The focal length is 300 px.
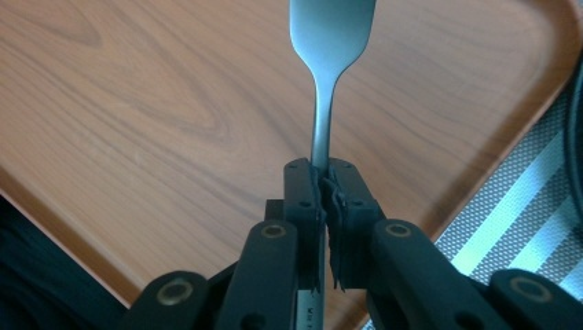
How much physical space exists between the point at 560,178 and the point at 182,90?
209 mm

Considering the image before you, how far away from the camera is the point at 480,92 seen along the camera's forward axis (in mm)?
150

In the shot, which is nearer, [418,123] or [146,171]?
[418,123]

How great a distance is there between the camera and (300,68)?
6.59 inches

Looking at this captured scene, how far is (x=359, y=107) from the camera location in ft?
0.532

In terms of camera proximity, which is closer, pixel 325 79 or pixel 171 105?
pixel 325 79

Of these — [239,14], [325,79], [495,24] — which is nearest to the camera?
[325,79]

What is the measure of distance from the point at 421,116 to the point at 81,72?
21.1 cm

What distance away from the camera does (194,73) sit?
0.179 metres

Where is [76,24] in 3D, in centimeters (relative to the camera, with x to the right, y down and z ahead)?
(-13.9, -9.1, 19.2)

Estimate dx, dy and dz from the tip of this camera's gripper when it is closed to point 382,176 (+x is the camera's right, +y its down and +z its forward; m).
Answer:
(0.041, 0.000, 0.049)

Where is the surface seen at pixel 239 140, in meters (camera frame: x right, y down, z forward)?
(-0.030, -0.014, 0.176)

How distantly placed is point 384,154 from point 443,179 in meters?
0.032

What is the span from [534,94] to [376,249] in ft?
0.437

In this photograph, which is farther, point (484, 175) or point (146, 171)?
point (146, 171)

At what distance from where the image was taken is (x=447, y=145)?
0.505 feet

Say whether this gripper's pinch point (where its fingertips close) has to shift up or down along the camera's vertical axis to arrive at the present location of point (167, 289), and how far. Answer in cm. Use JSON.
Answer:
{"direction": "down", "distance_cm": 1.7}

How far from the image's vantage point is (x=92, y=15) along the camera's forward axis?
0.623ft

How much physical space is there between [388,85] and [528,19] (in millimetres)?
71

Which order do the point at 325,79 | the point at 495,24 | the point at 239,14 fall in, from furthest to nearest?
the point at 239,14 → the point at 495,24 → the point at 325,79

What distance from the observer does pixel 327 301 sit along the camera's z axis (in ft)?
0.552

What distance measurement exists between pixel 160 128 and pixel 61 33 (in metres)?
0.095

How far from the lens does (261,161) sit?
0.174m

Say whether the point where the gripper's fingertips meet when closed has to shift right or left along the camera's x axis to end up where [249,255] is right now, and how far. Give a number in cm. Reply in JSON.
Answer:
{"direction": "left", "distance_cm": 1.8}

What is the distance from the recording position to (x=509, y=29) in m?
0.146

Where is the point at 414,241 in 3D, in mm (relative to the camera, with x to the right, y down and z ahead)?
(28, 17, 67)

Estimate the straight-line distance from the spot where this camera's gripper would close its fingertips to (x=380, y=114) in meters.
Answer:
0.070
